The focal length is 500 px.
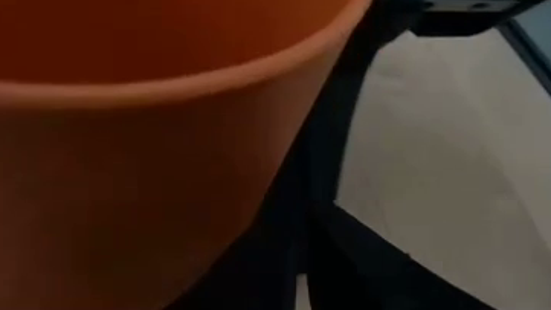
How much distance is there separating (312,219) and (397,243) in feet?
0.271

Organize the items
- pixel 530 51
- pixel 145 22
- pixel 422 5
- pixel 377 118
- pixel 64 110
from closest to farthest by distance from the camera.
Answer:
pixel 64 110
pixel 145 22
pixel 422 5
pixel 377 118
pixel 530 51

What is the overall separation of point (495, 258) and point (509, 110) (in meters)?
0.091

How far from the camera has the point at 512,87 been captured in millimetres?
251

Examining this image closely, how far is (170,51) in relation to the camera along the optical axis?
121 mm

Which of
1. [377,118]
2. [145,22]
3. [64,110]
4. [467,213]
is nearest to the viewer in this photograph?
[64,110]

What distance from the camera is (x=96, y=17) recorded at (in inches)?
4.65

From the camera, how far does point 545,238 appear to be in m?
0.187

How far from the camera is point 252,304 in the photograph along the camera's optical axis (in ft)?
0.203

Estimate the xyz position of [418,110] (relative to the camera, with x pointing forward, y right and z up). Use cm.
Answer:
(22.0, 6.3, 2.0)

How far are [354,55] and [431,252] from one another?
0.248 feet

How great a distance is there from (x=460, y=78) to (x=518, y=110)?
0.101 ft

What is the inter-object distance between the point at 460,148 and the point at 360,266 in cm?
15.3

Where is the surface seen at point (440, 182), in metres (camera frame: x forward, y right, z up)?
(0.194, 0.064, -0.011)

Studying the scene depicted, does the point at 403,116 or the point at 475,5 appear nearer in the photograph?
the point at 475,5

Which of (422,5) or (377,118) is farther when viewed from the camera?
(377,118)

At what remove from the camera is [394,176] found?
19.0 centimetres

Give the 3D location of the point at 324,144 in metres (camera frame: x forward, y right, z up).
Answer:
(0.138, 0.013, 0.003)

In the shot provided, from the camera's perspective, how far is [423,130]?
0.211m

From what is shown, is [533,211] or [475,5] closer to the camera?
[475,5]

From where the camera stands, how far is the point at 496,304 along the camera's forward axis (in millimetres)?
163

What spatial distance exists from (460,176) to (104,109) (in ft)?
0.571

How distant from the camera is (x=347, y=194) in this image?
0.178 meters
